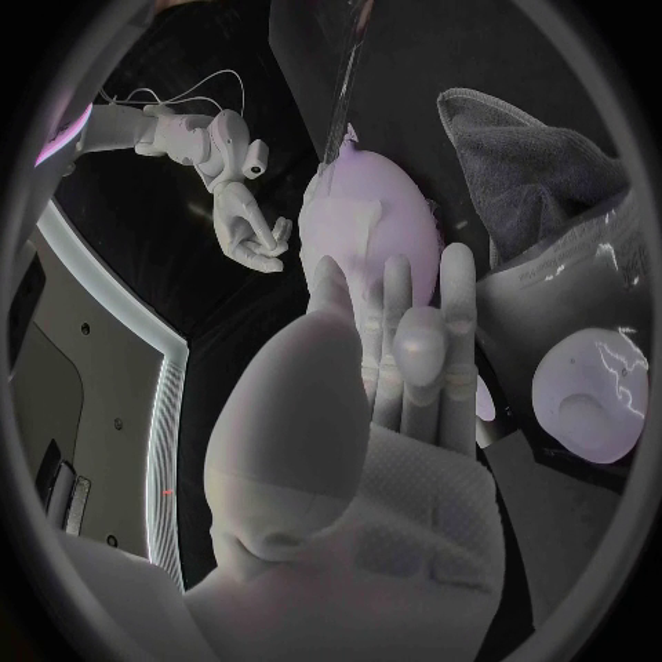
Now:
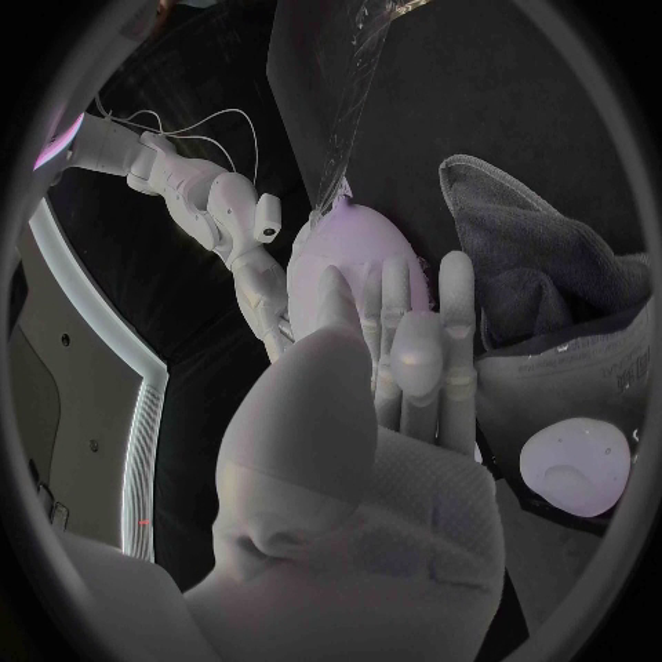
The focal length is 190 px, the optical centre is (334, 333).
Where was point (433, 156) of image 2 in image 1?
[432, 94]
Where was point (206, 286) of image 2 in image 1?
[221, 260]
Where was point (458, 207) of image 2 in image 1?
[457, 135]
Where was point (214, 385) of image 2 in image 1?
[233, 355]
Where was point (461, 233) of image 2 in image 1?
[463, 161]
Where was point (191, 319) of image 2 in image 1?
[208, 294]
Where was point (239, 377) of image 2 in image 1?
[257, 344]
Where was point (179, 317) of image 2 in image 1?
[197, 294]
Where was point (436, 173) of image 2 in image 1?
[435, 107]
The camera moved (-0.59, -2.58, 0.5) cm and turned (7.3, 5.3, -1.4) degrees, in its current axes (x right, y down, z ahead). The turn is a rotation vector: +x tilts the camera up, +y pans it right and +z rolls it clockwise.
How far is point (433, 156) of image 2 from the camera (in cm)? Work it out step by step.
Same point in image 1: (432, 94)
Lens distortion: too large to triangulate
Depth ~ 11.6 cm
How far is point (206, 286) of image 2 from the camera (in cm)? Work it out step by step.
Same point in image 1: (221, 260)
Lens distortion: too large to triangulate
Depth ~ 119.2 cm
